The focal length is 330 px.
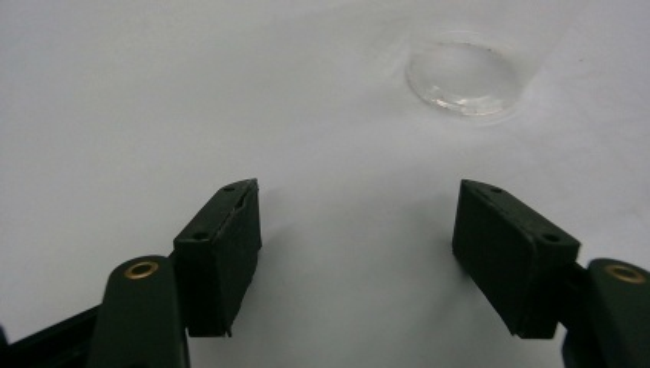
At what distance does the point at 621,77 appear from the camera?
14.4 centimetres

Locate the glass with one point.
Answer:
(463, 75)

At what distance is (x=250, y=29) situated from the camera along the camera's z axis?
17.6cm

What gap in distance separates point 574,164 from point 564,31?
0.268 ft

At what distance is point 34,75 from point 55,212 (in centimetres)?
9.0

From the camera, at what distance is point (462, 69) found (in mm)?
151

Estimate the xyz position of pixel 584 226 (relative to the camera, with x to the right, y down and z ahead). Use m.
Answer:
(0.087, 0.014, 0.110)

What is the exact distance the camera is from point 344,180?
0.125 metres

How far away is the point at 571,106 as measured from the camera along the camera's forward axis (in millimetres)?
137

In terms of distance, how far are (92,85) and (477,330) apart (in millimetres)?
193

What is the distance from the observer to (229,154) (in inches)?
5.29

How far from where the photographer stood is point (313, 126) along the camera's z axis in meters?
0.139

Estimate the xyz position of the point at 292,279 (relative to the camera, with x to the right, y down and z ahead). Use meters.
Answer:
(-0.011, 0.031, 0.107)

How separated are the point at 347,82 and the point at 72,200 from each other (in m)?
0.122

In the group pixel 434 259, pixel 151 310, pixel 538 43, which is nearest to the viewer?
pixel 151 310

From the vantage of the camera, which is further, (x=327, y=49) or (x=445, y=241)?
(x=327, y=49)

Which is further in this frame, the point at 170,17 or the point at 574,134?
the point at 170,17

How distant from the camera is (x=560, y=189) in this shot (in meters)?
0.118
